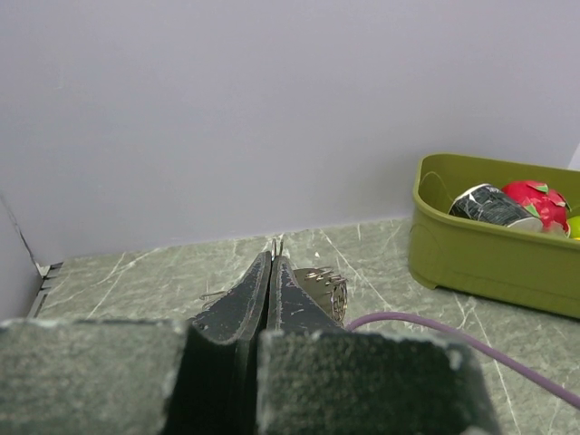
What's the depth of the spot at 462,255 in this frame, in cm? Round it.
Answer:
Roughly 57 centimetres.
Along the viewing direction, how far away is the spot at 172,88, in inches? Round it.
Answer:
Somewhere near 23 inches.
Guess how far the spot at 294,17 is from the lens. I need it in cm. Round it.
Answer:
57 centimetres from the camera.
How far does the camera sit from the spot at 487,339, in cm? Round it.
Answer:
Approximately 55 centimetres.
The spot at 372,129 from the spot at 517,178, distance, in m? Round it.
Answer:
About 0.32 metres apart.
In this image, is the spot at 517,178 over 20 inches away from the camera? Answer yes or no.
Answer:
yes
